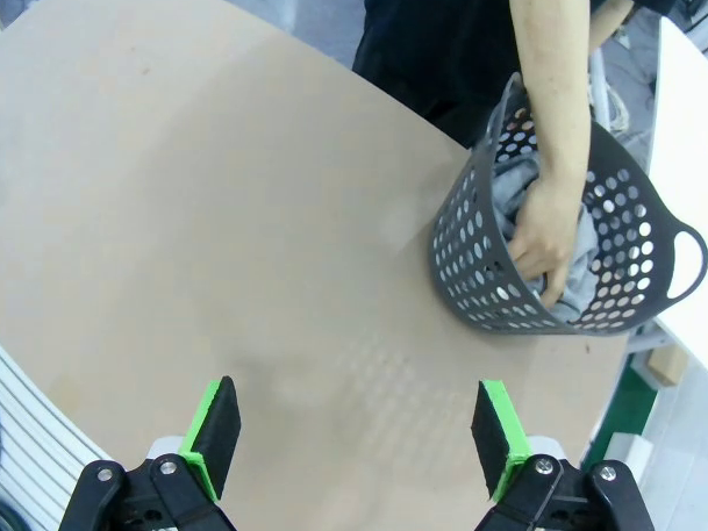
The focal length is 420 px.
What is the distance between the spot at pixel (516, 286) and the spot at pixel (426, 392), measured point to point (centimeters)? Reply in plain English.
Approximately 19.4cm.
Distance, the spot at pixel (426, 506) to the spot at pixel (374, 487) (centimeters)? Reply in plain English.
About 6.8cm.
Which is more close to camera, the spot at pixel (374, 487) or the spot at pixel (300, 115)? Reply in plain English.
The spot at pixel (374, 487).
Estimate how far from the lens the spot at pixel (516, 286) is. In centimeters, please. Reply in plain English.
It's roughly 32.5cm from the lens.
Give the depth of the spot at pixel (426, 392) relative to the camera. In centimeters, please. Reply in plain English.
Close to 46.2cm.
